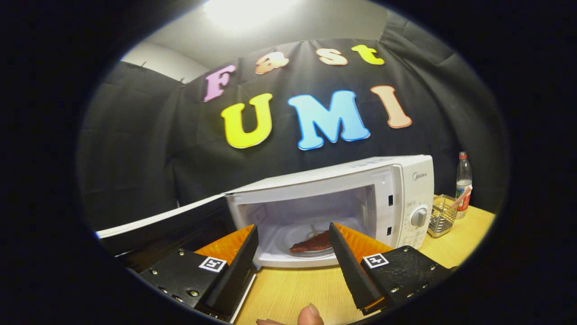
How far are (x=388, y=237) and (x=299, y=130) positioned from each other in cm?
57.3

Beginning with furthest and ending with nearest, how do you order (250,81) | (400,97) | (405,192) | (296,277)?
(250,81) > (400,97) > (296,277) > (405,192)

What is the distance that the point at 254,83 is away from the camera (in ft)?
2.363

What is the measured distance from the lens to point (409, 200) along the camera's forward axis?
15.9 centimetres

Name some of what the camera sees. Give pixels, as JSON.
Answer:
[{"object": "microwave", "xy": [342, 199]}]

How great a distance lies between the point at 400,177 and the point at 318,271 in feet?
0.862

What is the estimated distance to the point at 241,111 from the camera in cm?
70.7

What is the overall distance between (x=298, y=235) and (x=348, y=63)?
1037 mm

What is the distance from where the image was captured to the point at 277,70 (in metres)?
0.701

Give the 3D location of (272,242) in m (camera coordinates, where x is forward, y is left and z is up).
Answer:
(0.341, 0.053, -0.223)

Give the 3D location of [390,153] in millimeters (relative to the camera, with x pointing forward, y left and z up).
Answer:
(557, -437, 78)

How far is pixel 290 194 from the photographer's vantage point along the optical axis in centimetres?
19.9

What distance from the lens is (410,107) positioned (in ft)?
1.790

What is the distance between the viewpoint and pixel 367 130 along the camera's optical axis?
583 millimetres

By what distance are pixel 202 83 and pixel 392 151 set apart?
1364 millimetres

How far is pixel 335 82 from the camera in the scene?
0.632m

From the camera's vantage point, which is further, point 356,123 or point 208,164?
point 208,164

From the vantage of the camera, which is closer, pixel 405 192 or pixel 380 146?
pixel 405 192
